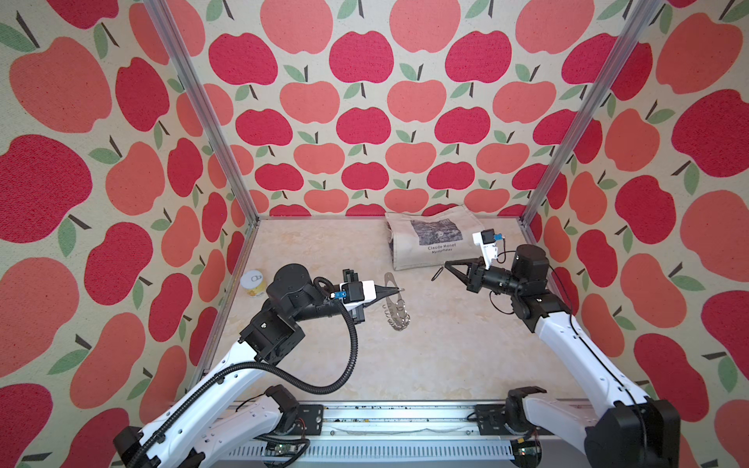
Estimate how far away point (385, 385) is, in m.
0.813
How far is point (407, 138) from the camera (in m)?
1.016
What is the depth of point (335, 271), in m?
1.067
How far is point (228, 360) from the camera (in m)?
0.455
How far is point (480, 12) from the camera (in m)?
0.757
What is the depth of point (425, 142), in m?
1.031
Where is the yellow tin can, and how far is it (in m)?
(253, 281), 0.972 m
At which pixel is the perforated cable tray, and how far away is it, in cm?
(412, 449), 71.4 cm
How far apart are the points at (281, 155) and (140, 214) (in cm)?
50.6
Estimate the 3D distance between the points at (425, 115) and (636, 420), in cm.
89.8
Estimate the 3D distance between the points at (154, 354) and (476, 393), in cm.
85.1
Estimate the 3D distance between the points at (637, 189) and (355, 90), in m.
0.831
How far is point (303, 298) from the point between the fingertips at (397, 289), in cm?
18.3
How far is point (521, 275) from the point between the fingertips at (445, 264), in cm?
18.4
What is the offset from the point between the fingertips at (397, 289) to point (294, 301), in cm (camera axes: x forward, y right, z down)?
-8.6, -17.6, 0.5
